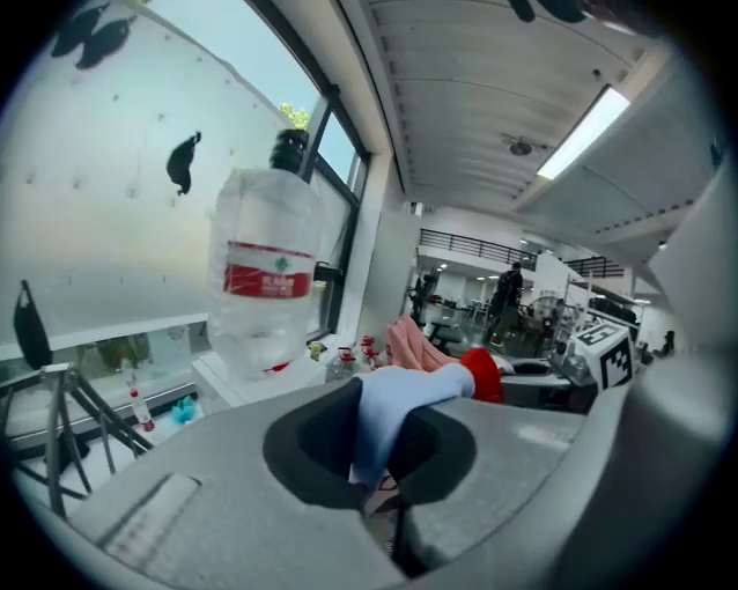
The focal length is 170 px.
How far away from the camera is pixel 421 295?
1899 mm

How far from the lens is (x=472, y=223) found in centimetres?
537.5

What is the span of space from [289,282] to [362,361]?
46.44 inches

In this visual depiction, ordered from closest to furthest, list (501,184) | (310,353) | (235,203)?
(235,203) < (310,353) < (501,184)

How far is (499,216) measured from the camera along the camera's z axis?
8.055 ft

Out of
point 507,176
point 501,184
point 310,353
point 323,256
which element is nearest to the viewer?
point 310,353

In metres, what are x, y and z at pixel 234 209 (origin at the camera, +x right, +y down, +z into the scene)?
(-0.250, -0.159, 0.255)

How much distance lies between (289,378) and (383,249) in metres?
1.587

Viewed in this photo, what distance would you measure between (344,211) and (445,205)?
2003 mm

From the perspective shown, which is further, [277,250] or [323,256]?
[323,256]

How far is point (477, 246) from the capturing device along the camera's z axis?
5449 millimetres

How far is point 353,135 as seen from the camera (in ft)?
4.625

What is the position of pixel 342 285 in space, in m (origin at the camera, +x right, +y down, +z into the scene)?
(-0.291, -0.110, 1.928)

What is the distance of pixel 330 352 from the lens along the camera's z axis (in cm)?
154.7

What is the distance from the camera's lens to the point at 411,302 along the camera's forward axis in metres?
1.936

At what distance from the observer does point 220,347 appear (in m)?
0.298

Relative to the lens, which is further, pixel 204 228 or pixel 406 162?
pixel 406 162

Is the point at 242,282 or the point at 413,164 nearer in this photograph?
the point at 242,282

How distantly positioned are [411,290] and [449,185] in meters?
2.047

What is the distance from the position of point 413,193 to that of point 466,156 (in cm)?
117.6

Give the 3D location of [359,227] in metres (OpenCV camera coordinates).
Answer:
(-0.106, -0.748, 1.848)

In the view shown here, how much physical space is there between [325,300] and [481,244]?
590.9 cm

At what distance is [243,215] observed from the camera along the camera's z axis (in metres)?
0.261
